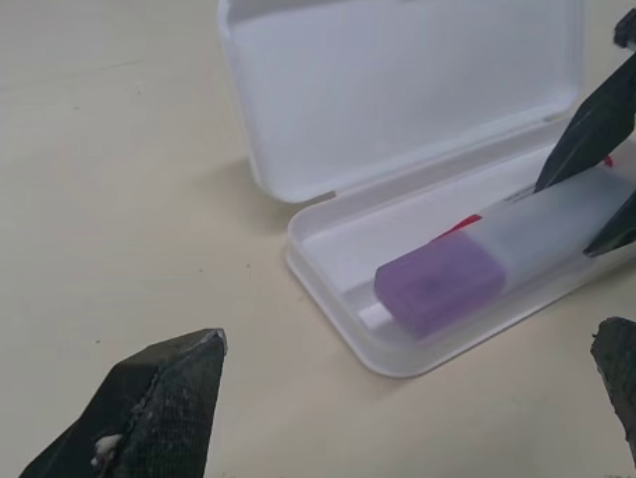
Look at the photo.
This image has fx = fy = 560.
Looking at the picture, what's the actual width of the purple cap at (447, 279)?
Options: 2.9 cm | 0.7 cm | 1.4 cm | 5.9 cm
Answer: 2.9 cm
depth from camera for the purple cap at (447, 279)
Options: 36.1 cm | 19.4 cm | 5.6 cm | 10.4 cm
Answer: 19.4 cm
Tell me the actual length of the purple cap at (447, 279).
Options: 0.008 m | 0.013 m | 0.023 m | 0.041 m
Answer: 0.041 m
